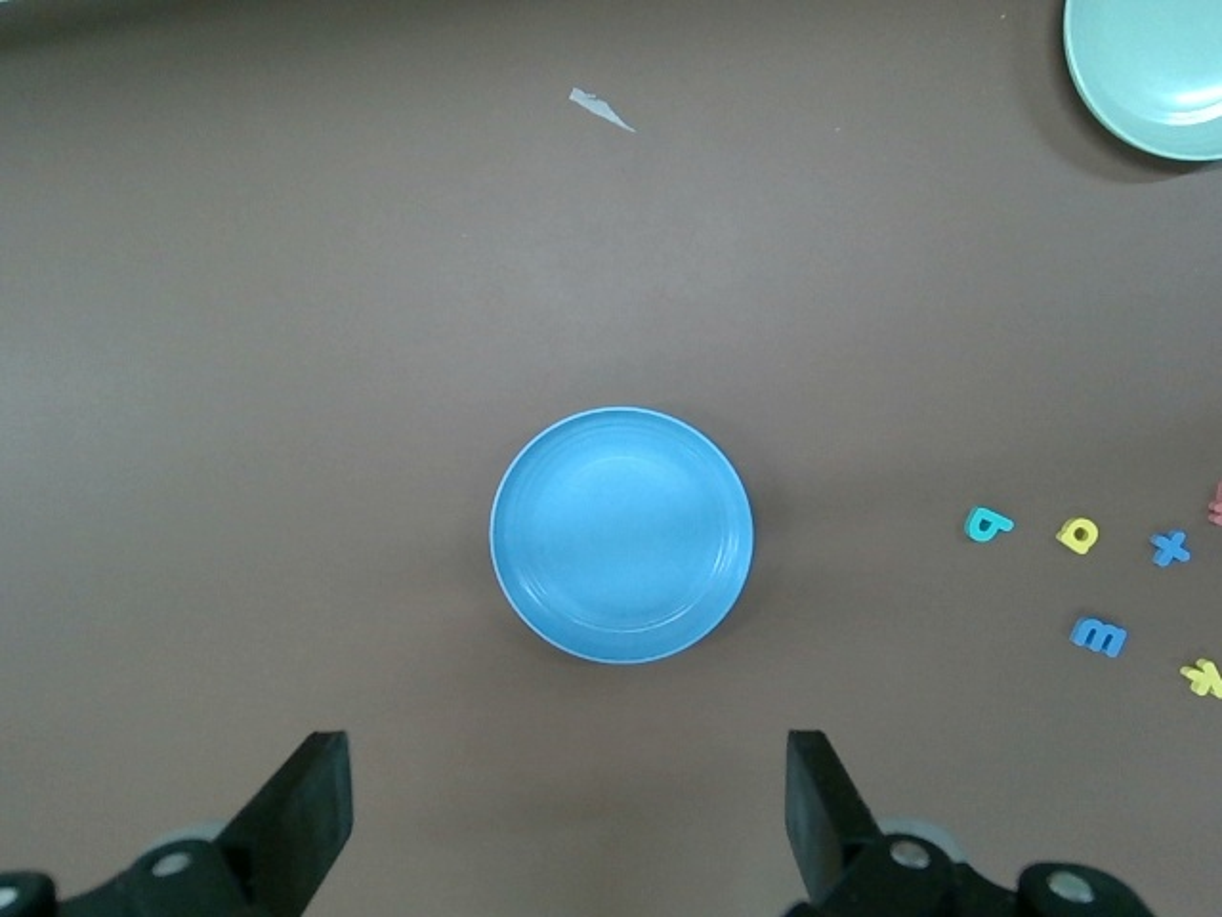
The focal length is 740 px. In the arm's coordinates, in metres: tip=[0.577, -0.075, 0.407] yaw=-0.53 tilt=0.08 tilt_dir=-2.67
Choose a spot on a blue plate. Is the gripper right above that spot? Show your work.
Blue plate: pixel (621, 535)
Spot straight below the gripper: (626, 465)
Gap right in the image ≈ -0.005 m
Gap up in the image ≈ -0.055 m
Image right, in the arm's axes = (cos(yaw), sin(yaw)) = (cos(-0.53), sin(-0.53)) = (0.863, -0.506)
Image up, in the arm's axes = (-sin(yaw), cos(yaw)) = (0.506, 0.863)
Move = gap right × image right + gap up × image up = -0.005 × (0.863, -0.506) + (-0.055) × (0.506, 0.863) = (-0.032, -0.045) m
Goal = tip + move = (0.577, -0.075) + (-0.032, -0.045) = (0.545, -0.120) m
Length of the move = √((-0.032)² + (-0.045)²) = 0.055 m
Lined up (within 0.02 m)? 0.055 ≥ 0.02, so no
